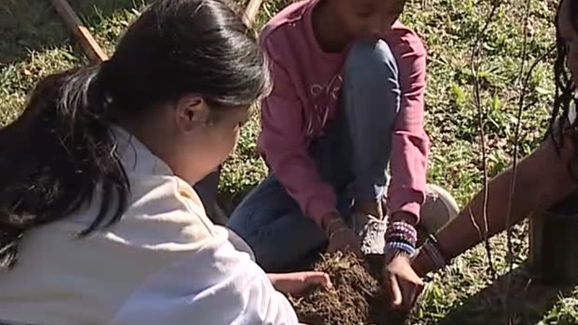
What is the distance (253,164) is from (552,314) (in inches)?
43.8

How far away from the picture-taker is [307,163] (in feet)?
9.15

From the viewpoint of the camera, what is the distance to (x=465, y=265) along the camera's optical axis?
288 centimetres

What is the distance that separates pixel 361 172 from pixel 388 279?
42 cm

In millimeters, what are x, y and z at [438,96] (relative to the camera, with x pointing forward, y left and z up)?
(3658, -522, 232)

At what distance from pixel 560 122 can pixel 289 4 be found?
1968mm

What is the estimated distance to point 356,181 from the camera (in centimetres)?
291

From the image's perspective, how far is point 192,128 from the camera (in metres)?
1.79

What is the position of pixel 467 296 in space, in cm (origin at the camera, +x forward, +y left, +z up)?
(275, -47, -36)

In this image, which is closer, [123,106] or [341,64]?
[123,106]

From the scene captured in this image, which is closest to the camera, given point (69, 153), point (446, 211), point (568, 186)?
point (69, 153)

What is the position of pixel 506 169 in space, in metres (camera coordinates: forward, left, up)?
(2.73, -0.57, -0.02)

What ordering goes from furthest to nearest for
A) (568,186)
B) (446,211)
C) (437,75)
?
(437,75) → (446,211) → (568,186)

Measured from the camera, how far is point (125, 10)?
167 inches

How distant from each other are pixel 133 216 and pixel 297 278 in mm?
786

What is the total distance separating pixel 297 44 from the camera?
9.05 ft

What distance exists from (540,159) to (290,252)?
0.73 m

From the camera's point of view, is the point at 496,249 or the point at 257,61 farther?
the point at 496,249

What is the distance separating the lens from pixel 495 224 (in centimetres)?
256

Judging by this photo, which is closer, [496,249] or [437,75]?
[496,249]

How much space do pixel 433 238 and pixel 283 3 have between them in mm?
1823

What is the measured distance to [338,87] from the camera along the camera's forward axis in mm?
2801

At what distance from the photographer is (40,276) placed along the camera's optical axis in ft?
5.50
